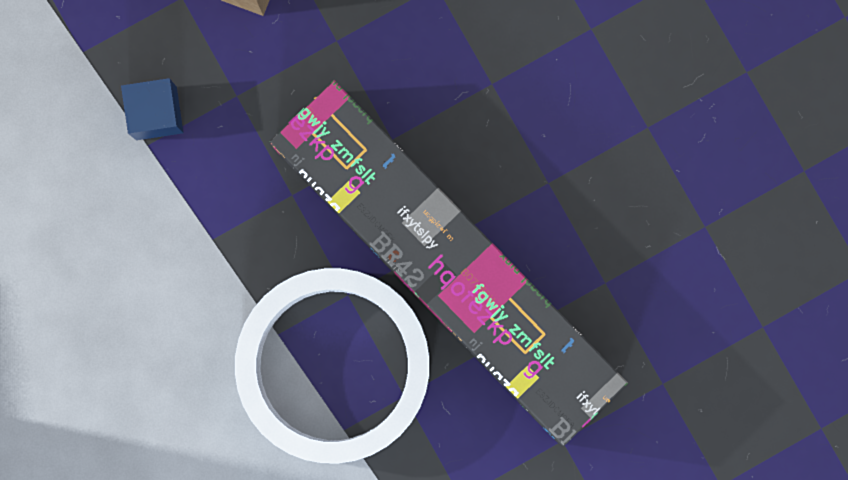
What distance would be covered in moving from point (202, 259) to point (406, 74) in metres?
0.143

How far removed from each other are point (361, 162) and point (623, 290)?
15.2cm

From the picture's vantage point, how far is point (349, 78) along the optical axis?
854mm

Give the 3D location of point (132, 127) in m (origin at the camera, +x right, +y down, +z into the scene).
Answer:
(-0.147, -0.057, 0.827)

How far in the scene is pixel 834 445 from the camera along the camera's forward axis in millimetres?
840

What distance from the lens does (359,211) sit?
811 mm

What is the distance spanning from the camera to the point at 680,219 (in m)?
0.849

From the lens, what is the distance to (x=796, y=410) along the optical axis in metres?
0.842

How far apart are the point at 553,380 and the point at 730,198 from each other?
139mm

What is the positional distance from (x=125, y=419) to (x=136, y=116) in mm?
155

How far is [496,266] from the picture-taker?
0.809 m

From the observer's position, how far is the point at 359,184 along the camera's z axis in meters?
0.812

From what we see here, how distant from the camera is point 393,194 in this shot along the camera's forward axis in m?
0.811

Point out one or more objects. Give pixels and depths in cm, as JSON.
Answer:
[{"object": "box", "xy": [448, 263], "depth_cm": 80.9}]

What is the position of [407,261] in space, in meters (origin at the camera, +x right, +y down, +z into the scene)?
(-0.008, 0.011, 0.809)
